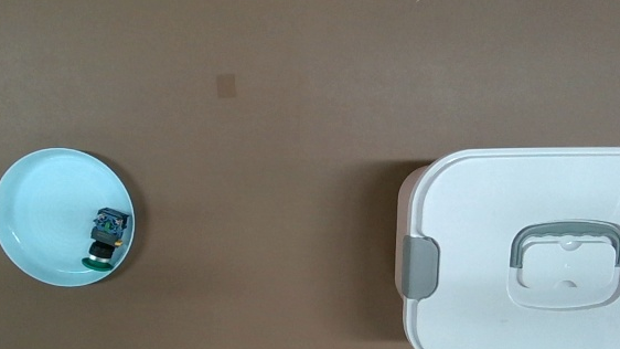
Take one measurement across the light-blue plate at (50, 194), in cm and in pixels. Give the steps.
Real size ≈ 18.3 cm
Opposite edges: (15, 264), (109, 170)
Size in the image = √((109 − 15)² + (264 − 170)²) = 133 px
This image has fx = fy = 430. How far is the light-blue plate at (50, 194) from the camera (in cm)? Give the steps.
Distance from the camera = focal length × real size / size in the image = 430 × 18.3 / 133 = 59.2 cm
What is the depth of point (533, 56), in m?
0.552
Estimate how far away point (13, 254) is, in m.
0.575
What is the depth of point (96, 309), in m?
0.603
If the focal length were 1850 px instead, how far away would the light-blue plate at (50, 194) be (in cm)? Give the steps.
Distance from the camera = focal length × real size / size in the image = 1850 × 18.3 / 133 = 254.5 cm
